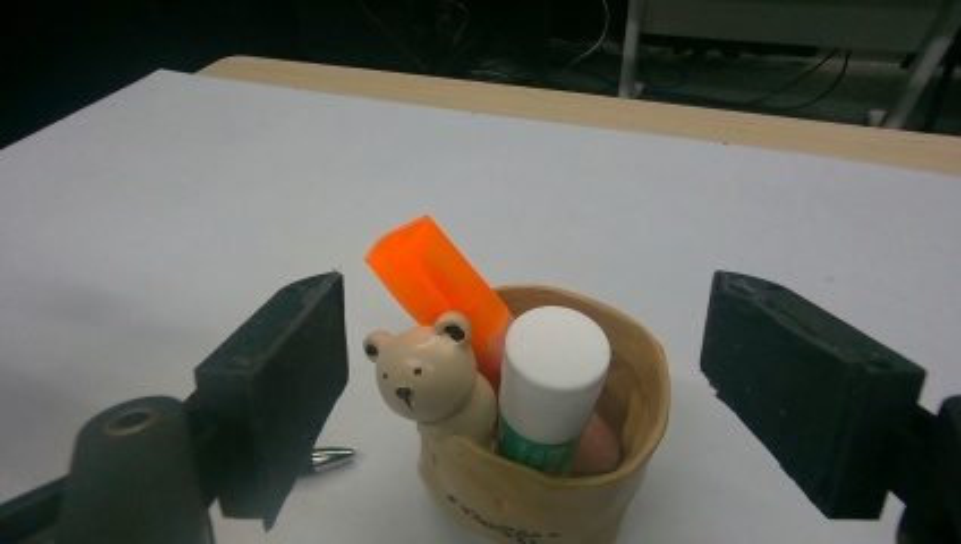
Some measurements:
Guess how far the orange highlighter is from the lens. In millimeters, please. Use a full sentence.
The orange highlighter has a depth from the camera of 135 millimetres.
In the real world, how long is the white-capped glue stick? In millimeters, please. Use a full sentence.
The span of the white-capped glue stick along its longest direction is 44 millimetres.
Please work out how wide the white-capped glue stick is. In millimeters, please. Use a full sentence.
A grasp on the white-capped glue stick requires a jaw opening of about 24 millimetres.
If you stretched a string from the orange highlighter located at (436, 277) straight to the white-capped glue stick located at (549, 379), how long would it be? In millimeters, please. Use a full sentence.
The estimated distance from the white-capped glue stick to the orange highlighter is 43 millimetres.
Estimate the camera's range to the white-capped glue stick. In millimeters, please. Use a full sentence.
The white-capped glue stick appears at a camera distance of 112 millimetres.
